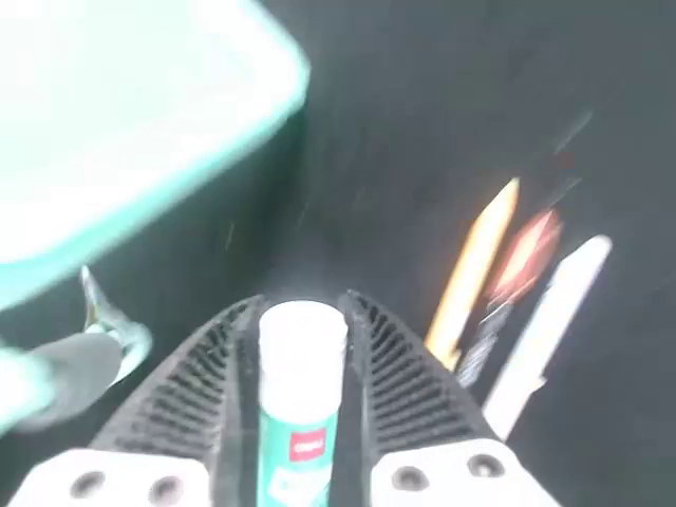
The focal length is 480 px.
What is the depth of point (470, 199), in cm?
26.4
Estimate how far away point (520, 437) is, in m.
0.25
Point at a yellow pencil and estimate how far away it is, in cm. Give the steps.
Location: (484, 237)
Opposite edges: (457, 263), (486, 275)
Size in pixels = sqrt((486 - 457)**2 + (275 - 263)**2) = 31 px
True size ~ 1.7 cm
Distance from the camera = focal length * true size / size in pixels = 480 * 1.7 / 31 = 26.3 cm
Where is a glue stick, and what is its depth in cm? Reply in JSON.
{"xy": [303, 333], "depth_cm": 11.6}
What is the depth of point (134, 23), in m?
0.25
